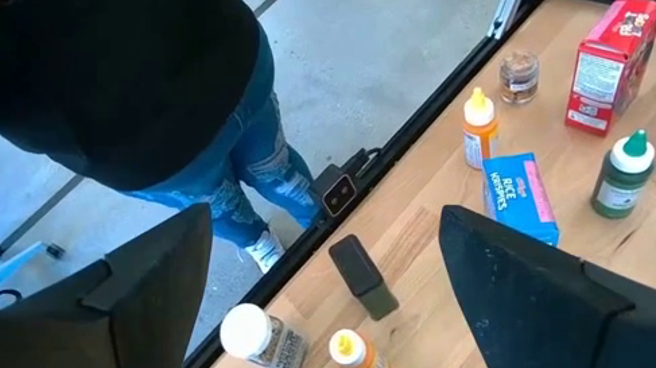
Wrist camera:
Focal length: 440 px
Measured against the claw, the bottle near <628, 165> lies right.
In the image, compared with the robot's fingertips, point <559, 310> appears lower.
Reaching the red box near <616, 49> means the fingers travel 28.0 cm to the right, 0.4 cm up and 29.7 cm forward.
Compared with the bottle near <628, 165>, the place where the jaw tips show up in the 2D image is lower.
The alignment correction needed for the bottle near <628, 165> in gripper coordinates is 26.8 cm to the right and 8.1 cm down.
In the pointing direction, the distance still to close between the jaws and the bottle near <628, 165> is 23.4 cm.
